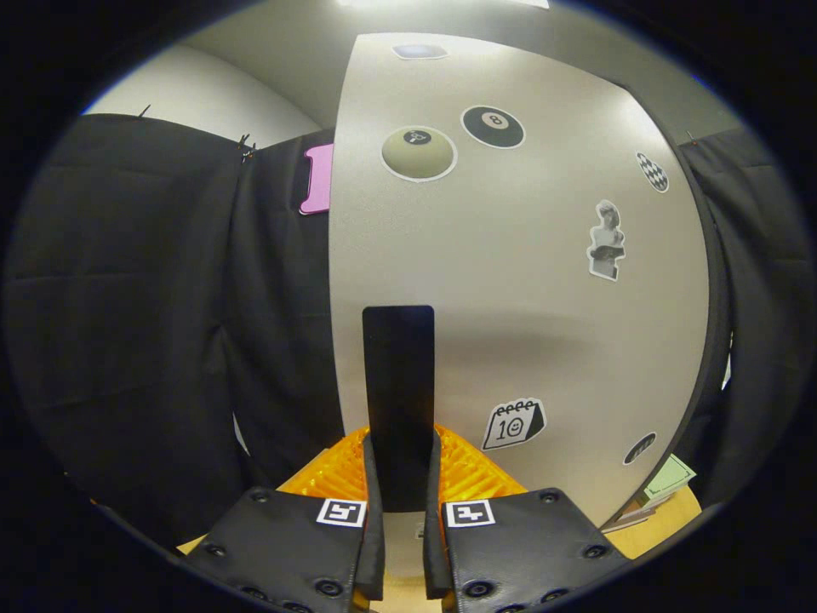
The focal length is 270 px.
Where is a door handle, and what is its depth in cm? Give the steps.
Location: (397, 400)
Edges: (368, 409), (433, 409)
Apparent size = 433 - 368 = 65 px
Actual size ≈ 3.0 cm
Depth = focal length * actual size / apparent size = 270 * 3.0 / 65 = 12.5 cm
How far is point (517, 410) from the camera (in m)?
0.15
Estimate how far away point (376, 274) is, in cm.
14.5
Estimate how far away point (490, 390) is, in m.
0.15
